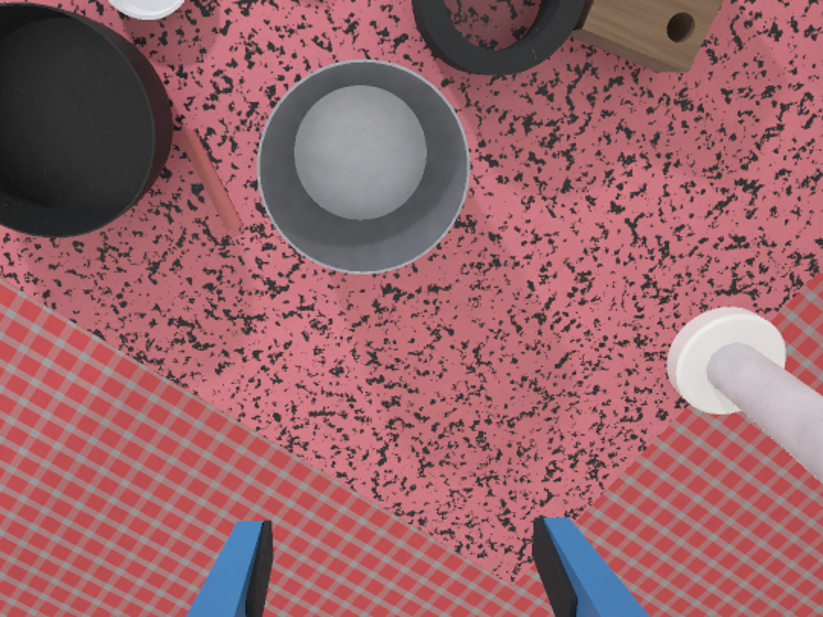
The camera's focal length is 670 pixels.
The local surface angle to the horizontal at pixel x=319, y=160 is 0°.
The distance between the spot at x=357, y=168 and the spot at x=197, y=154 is 11.8 centimeters.
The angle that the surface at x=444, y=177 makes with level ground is 79°.
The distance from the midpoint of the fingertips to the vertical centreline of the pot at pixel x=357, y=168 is 4.8 centimeters.
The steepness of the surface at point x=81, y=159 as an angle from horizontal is 0°.
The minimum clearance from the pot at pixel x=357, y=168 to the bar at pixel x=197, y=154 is 5.1 centimeters.
